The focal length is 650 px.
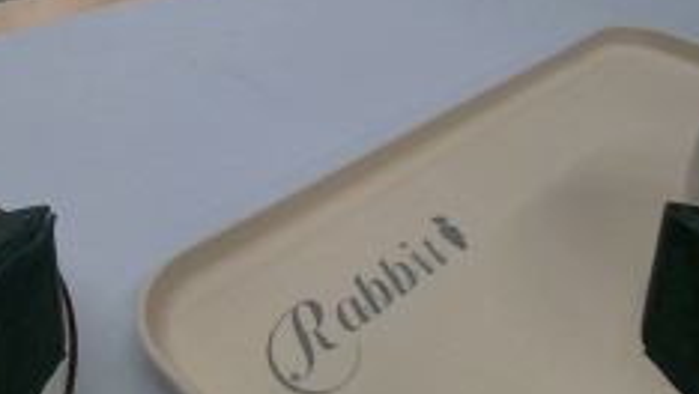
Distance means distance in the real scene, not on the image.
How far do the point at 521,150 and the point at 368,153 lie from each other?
8.1 centimetres

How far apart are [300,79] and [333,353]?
0.185 metres

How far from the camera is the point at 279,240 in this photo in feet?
0.784

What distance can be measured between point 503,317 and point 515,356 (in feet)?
0.053

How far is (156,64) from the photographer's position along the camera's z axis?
344 mm

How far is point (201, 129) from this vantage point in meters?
0.298

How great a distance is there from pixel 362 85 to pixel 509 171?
97 mm

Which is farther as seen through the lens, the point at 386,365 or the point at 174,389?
the point at 386,365

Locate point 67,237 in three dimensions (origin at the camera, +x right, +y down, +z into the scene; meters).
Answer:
(-0.105, 0.015, 0.231)

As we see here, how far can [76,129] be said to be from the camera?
285mm

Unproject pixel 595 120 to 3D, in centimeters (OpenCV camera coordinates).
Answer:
(12.4, -3.9, 34.4)

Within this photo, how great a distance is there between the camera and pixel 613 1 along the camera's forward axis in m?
0.498

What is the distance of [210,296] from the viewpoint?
0.213m

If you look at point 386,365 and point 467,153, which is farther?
point 467,153

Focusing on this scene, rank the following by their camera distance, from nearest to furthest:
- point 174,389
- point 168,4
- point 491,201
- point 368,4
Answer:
point 174,389 < point 491,201 < point 168,4 < point 368,4

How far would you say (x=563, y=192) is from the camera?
288 mm

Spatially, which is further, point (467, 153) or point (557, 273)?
point (467, 153)

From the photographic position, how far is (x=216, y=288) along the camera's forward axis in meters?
0.216

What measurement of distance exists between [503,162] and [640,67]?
158mm

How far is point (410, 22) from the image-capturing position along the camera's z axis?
0.426 m

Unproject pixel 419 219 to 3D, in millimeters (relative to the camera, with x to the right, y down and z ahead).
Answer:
(27, 9, 261)

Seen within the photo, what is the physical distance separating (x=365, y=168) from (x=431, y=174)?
0.031 m

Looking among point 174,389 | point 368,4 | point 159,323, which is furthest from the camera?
point 368,4
